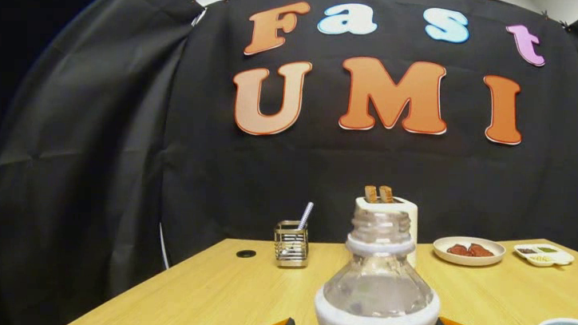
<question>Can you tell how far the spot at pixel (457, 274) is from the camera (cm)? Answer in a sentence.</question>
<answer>The spot at pixel (457, 274) has a depth from the camera of 40.1 cm.</answer>
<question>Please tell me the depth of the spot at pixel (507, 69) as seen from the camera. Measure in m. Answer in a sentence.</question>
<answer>From the lens, the spot at pixel (507, 69) is about 0.715 m away.</answer>
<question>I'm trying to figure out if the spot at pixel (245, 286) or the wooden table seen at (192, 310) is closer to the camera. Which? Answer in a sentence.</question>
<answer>For the spot at pixel (245, 286) versus the wooden table seen at (192, 310), closer to the camera is the wooden table seen at (192, 310).</answer>
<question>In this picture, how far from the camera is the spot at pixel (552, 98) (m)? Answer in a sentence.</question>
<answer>The range from the camera to the spot at pixel (552, 98) is 0.647 m.</answer>
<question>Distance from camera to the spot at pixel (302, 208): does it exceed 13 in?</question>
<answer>yes</answer>
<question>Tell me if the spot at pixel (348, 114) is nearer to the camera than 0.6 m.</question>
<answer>no</answer>
